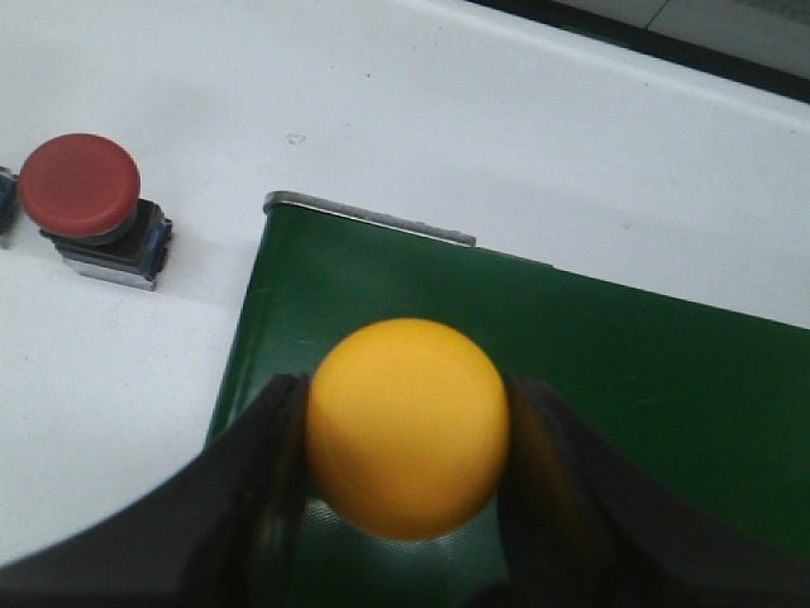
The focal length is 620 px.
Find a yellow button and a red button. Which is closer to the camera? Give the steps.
Yellow button: pixel (409, 411), depth ~ 11.4 cm
Red button: pixel (80, 180), depth ~ 21.3 cm
Compare the depths: 11.4 < 21.3
Closer: yellow button
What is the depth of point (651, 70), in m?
0.377
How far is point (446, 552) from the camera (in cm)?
20.4
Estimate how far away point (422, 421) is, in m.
0.113
